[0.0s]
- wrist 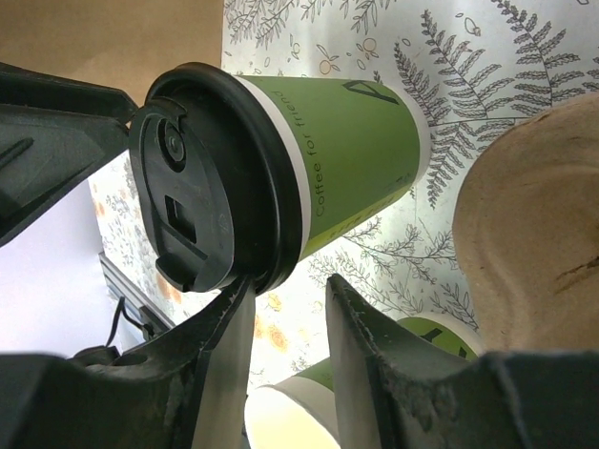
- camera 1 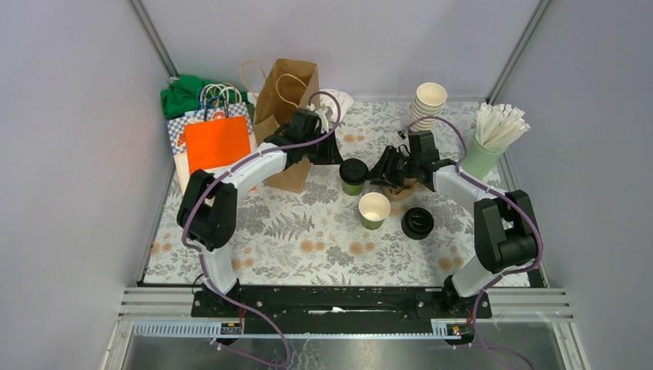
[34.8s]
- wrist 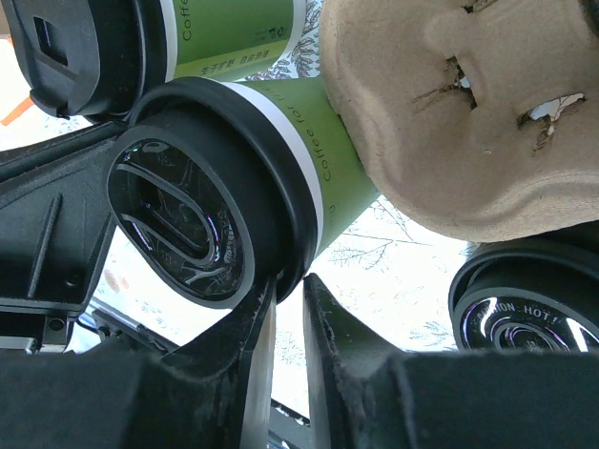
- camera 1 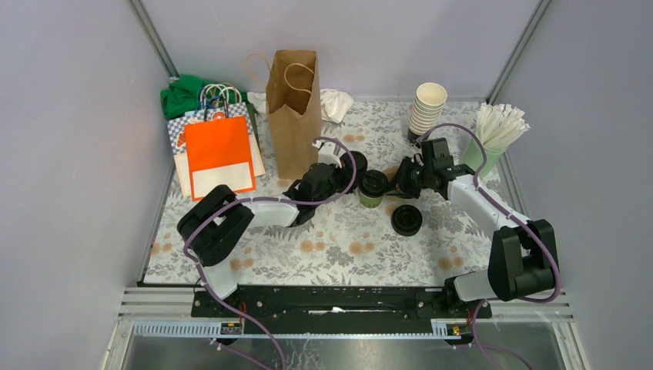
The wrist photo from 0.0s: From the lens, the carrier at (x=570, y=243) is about 13.5 centimeters away.
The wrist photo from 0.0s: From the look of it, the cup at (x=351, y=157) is 15.0 centimeters from the camera.
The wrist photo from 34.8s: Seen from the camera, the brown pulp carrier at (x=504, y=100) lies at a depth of 15.5 centimeters.
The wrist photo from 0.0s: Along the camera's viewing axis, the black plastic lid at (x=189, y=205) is 14.4 centimeters out.
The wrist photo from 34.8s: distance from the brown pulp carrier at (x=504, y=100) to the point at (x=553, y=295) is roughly 7.4 centimeters
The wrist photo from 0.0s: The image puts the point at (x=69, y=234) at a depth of 73.8 centimeters.
